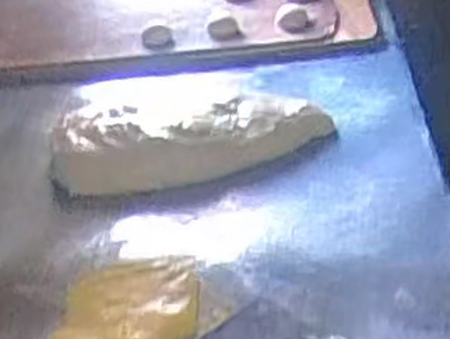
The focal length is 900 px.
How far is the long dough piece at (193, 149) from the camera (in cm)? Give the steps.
Endpoints: (50, 155), (335, 127)
True size ≈ 34.0 cm
Size in pixels = √((335 - 50)² + (155 - 127)²) = 286 px
Depth = focal length × true size / size in pixels = 900 × 34.0 / 286 = 107.0 cm
